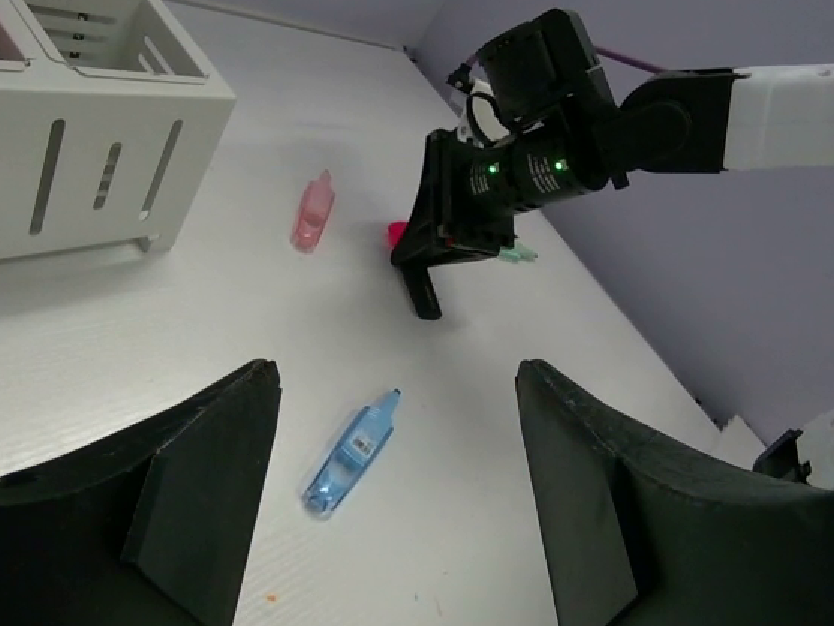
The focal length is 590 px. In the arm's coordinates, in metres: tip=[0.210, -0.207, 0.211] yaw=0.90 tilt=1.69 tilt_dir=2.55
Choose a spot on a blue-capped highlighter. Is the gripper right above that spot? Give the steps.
Blue-capped highlighter: pixel (363, 441)
Where the gripper would land: (171, 620)
Gap right in the image ≈ 0.083 m
Gap up in the image ≈ 0.121 m
Image right, in the arm's axes = (cos(yaw), sin(yaw)) = (cos(0.90), sin(0.90)) = (0.622, 0.783)
Image up, in the arm's axes = (-sin(yaw), cos(yaw)) = (-0.783, 0.622)
Move = gap right * image right + gap up * image up = 0.083 * (0.622, 0.783) + 0.121 * (-0.783, 0.622) = (-0.043, 0.140) m
Target = tip + move = (0.210, -0.207) + (-0.043, 0.140) = (0.167, -0.067) m
Distance to move = sqrt((-0.043)^2 + 0.140^2) = 0.146 m
Lined up (within 0.02 m)? 0.146 >= 0.02, so no
